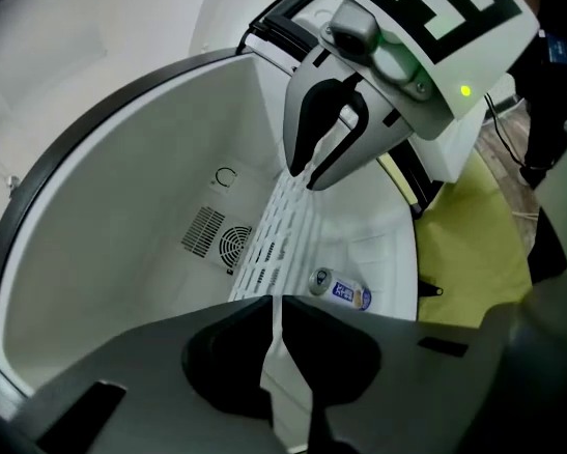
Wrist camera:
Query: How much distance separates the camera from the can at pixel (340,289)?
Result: 23.5 centimeters
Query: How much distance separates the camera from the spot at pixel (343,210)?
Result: 38.1 centimeters
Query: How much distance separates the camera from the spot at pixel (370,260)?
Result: 33.0 centimeters
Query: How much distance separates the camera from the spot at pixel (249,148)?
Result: 28.7 centimeters
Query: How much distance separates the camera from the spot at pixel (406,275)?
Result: 25.1 centimeters
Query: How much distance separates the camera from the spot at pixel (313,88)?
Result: 9.3 centimeters
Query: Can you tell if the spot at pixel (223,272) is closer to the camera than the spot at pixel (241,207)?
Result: yep
